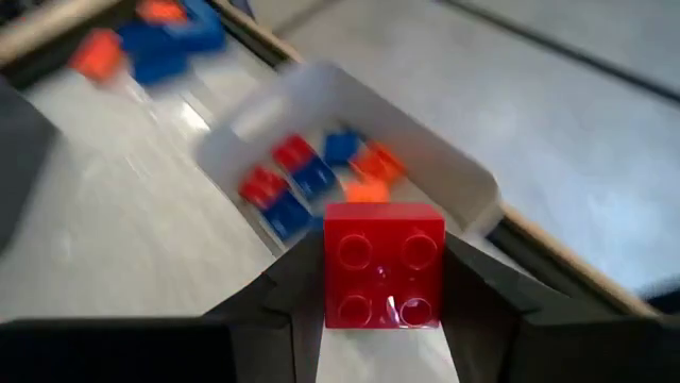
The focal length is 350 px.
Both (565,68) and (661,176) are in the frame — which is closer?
(661,176)

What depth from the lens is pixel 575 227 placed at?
109.3 centimetres

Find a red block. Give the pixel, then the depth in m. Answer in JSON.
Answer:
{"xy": [384, 265], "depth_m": 0.088}

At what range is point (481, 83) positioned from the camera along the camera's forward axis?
1.418 m

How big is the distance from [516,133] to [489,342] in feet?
4.570

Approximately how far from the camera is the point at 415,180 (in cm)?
29.6

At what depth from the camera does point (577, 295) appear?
9.08 inches

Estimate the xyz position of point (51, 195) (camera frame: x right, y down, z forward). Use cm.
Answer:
(-31.4, 0.5, 37.2)

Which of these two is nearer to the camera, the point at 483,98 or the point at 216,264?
the point at 216,264

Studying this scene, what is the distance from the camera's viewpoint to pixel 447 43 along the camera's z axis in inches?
61.32

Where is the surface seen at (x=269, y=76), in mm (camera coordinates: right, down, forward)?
(-82, -135, 406)

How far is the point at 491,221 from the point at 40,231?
1.394 ft

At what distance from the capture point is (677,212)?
1.060 meters

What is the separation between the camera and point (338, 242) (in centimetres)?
8.8

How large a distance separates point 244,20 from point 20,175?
0.304 m

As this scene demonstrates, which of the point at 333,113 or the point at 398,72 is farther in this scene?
the point at 398,72

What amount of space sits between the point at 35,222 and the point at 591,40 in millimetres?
1880

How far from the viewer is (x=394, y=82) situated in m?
1.496
